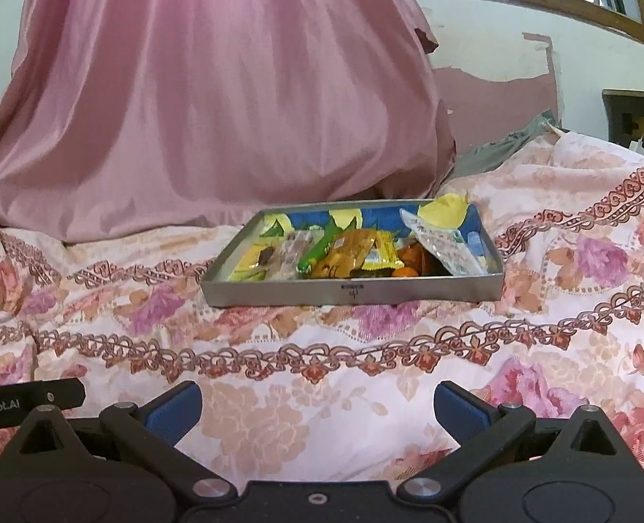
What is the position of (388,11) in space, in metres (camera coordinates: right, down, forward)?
(0.122, -0.468, 0.542)

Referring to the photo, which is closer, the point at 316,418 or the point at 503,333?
the point at 316,418

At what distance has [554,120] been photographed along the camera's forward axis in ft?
2.609

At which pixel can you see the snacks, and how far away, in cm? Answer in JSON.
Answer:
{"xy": [352, 254], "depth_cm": 41.4}

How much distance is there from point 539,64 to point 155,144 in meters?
1.001

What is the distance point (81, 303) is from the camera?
0.455 metres

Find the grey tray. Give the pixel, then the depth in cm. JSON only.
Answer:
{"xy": [352, 295], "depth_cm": 38.4}

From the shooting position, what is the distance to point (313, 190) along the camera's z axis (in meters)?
0.786

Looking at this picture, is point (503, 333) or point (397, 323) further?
point (397, 323)

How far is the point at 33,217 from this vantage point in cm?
59.4

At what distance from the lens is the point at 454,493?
0.168ft

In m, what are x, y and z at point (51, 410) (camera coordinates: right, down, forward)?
(-0.070, 0.036, 0.067)

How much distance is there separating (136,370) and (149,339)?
5.0cm

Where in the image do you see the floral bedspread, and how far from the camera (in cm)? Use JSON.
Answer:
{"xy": [313, 398], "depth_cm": 27.7}

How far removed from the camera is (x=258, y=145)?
0.736 m

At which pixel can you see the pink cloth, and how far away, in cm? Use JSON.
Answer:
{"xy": [198, 100], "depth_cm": 69.0}

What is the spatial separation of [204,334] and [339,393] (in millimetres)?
178

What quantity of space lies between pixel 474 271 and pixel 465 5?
77.0 cm

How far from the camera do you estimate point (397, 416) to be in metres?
0.249

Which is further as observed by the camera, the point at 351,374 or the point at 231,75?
the point at 231,75

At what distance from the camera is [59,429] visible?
6.0cm
